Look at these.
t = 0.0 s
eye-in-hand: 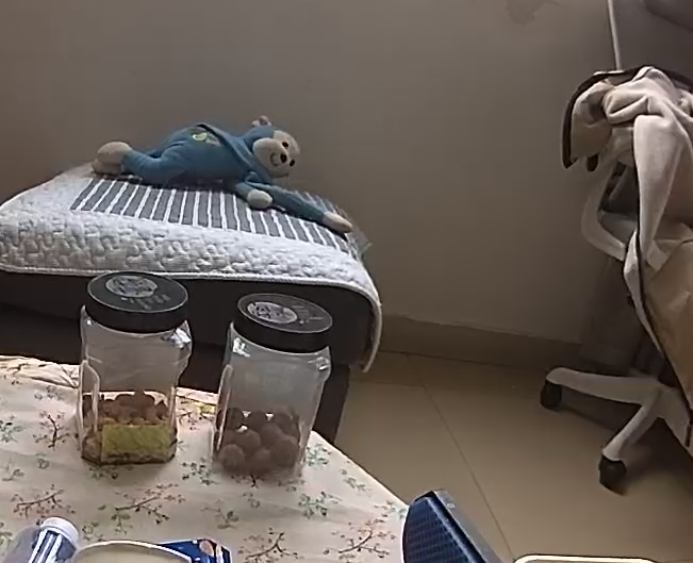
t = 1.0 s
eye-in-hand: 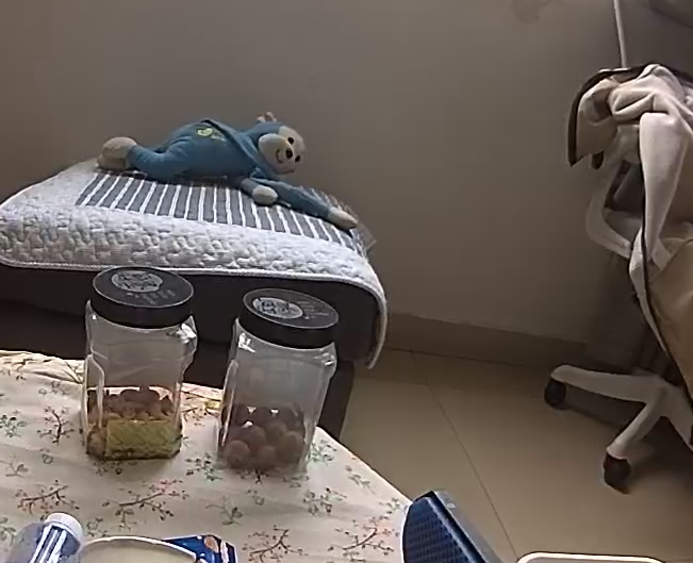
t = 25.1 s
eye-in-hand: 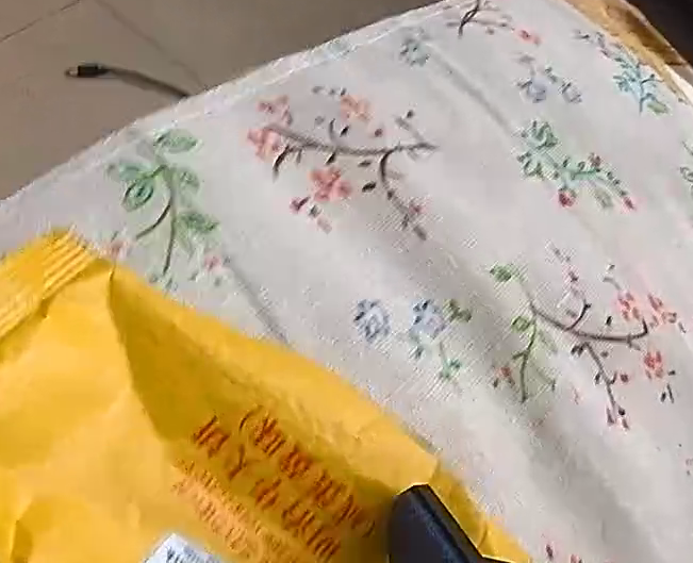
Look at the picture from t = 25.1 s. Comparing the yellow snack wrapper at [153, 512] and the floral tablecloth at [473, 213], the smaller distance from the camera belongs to the yellow snack wrapper.
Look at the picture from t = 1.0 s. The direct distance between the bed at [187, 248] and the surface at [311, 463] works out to 0.35 m.
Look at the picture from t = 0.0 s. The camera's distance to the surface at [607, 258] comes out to 1.69 m.
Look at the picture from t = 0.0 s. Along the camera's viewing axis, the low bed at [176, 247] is 0.86 m out.
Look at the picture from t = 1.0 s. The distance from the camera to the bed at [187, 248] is 0.86 m.
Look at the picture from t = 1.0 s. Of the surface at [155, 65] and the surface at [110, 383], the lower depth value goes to the surface at [110, 383].
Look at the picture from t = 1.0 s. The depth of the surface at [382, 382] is 1.45 m.
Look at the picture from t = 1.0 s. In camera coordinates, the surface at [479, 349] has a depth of 1.69 m.
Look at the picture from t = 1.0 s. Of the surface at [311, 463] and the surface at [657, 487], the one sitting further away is the surface at [657, 487].
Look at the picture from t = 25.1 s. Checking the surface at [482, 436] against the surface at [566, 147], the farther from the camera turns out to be the surface at [566, 147].
